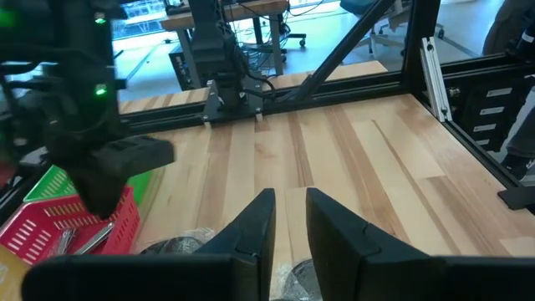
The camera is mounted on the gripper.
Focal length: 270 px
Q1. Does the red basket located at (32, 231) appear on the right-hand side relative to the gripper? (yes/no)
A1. no

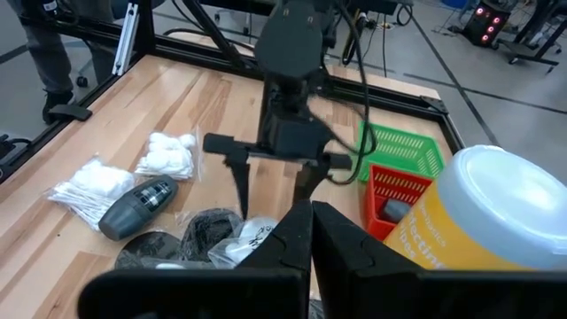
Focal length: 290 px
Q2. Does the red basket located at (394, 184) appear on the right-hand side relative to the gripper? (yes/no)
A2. yes

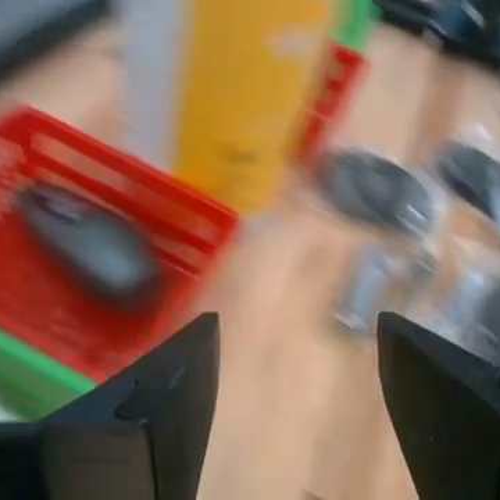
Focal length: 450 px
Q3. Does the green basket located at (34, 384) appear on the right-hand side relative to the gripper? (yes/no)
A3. no

